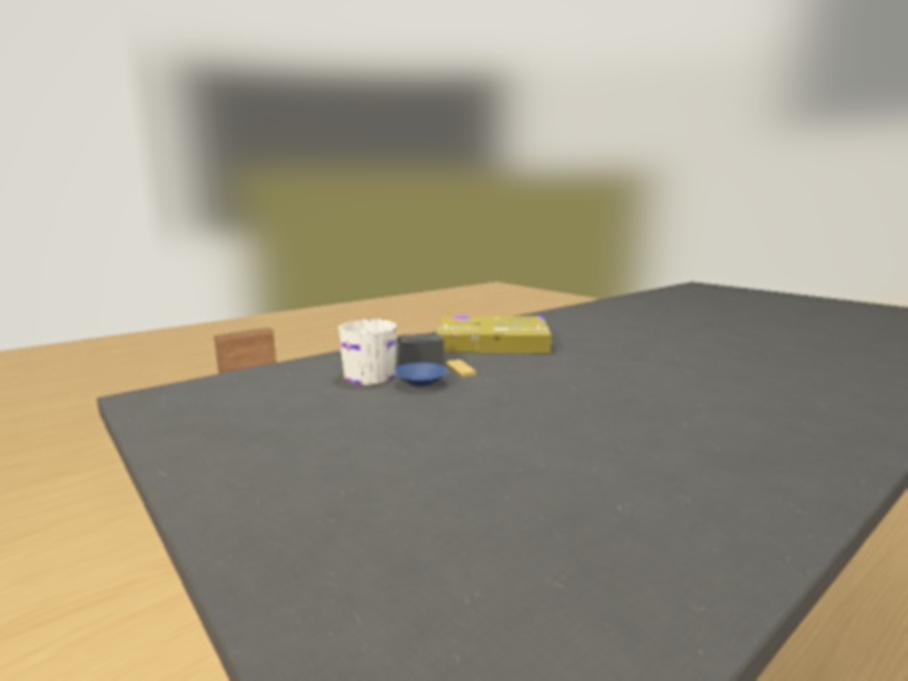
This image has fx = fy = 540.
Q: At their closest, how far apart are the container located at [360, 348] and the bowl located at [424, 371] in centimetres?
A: approximately 1.3 centimeters
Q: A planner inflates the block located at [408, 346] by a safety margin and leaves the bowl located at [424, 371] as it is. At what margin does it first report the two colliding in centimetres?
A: approximately 3.4 centimeters
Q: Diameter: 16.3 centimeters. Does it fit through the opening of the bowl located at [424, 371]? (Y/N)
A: N
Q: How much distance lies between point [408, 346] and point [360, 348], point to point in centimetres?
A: approximately 10.2 centimeters
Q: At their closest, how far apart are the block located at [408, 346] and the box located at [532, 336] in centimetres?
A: approximately 3.9 centimeters
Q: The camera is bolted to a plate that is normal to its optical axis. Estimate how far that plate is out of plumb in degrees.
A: approximately 15 deg
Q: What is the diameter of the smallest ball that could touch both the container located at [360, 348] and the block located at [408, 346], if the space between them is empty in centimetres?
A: approximately 1.6 centimeters
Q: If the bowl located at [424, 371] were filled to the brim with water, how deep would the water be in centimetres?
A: approximately 1.6 centimeters
